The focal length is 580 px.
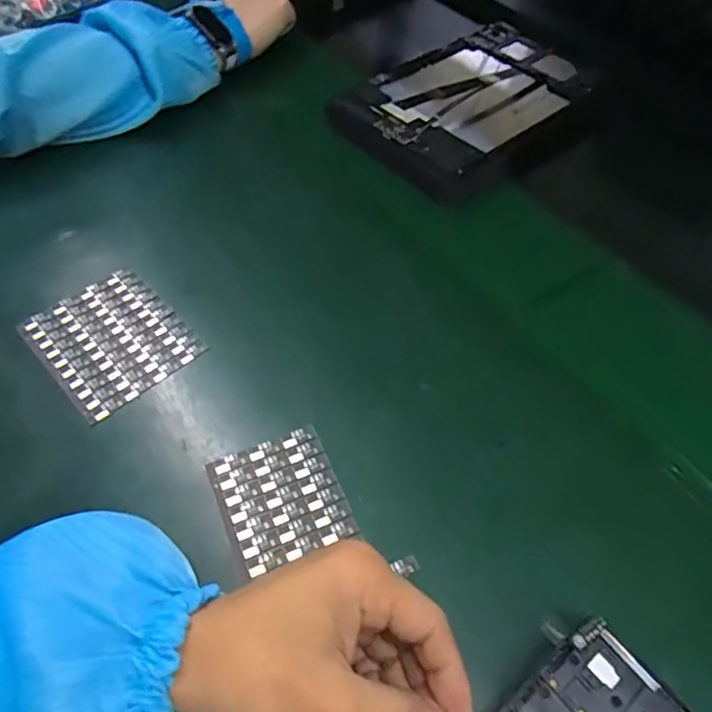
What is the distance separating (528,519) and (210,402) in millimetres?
197

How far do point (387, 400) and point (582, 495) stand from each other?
0.407 feet

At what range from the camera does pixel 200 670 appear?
0.671ft

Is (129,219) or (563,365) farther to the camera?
(129,219)

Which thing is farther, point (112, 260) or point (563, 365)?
point (112, 260)

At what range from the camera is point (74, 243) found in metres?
0.447

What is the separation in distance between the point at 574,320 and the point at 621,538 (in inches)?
6.40

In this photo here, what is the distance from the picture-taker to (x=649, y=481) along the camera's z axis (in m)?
0.325

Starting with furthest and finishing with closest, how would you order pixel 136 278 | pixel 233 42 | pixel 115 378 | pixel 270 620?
pixel 233 42 > pixel 136 278 > pixel 115 378 > pixel 270 620

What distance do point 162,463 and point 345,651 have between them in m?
0.158

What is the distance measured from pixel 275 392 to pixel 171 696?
0.186 m

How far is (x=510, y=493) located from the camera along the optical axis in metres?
0.326

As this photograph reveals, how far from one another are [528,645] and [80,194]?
450 mm

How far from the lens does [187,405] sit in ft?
1.153

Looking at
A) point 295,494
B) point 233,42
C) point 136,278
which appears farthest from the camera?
point 233,42

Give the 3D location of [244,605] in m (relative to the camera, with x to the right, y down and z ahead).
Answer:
(-0.042, 0.094, 0.219)

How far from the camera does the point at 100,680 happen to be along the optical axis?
194 mm

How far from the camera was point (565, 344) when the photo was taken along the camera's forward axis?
401 millimetres

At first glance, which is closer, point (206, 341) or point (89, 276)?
point (206, 341)

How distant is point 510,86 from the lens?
1.826 ft

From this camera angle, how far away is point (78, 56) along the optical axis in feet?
1.539

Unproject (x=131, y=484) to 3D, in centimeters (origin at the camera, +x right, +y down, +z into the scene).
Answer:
(-12.3, 7.1, 32.0)

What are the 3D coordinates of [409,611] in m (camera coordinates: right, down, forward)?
(0.020, 0.098, 0.223)
